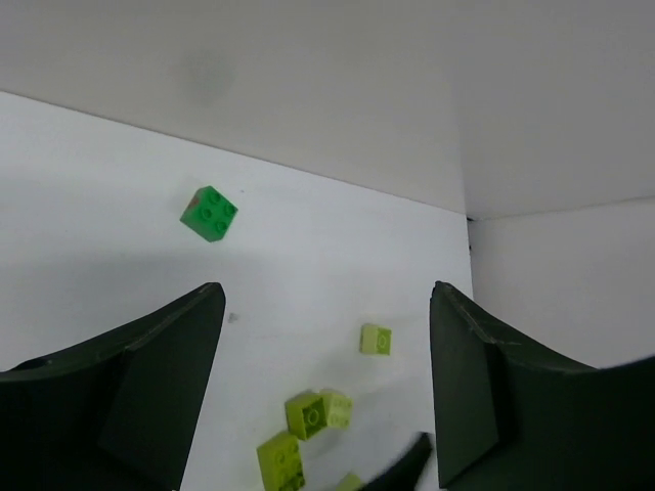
Relative to the gripper, how far over to the left or right is the yellow-green lego seen at (280, 462) (inches)? Use a full sentence.
Answer:
For the fingers to line up with the yellow-green lego seen at (280, 462), the hand should shift 1.3 inches left.
